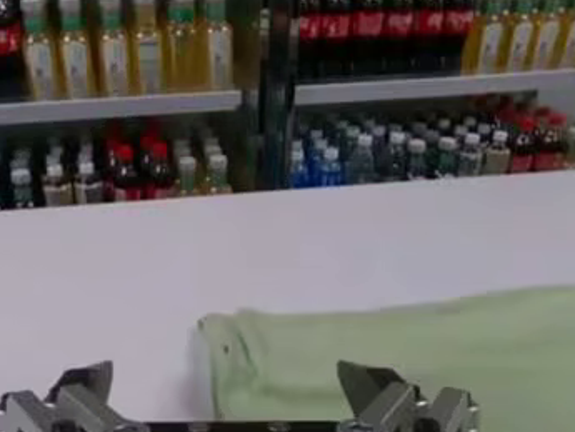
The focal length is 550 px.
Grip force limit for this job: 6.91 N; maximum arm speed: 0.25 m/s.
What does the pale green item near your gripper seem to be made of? Soft fabric
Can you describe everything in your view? A piece of light green fabric lies on a white tabletop, with my two gripper fingers visible at the bottom edge. Behind the table are shelves stocked with rows of bottled drinks in various colours.
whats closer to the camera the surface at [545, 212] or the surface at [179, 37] the surface at [545, 212]
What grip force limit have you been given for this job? My grip force limit for this job is 6.91 N.
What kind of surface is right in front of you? A plain white tabletop
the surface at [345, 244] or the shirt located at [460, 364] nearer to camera the shirt located at [460, 364]
